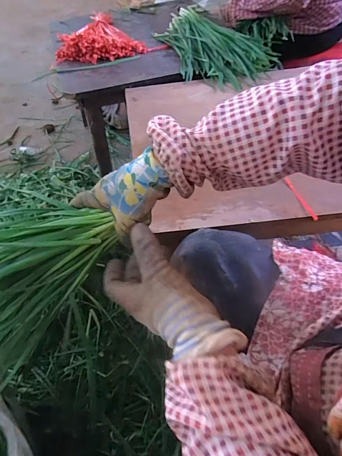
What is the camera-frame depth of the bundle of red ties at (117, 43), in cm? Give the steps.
Edge pixels: (52, 67), (168, 45)
Actual span across the view ≈ 37.3 cm
Apparent span = sqrt((168 - 52)^2 + (67 - 45)^2) = 118 px
Focal length ≈ 300 px
Depth = focal length * actual span / apparent span = 300 * 37.3 / 118 = 94.8 cm
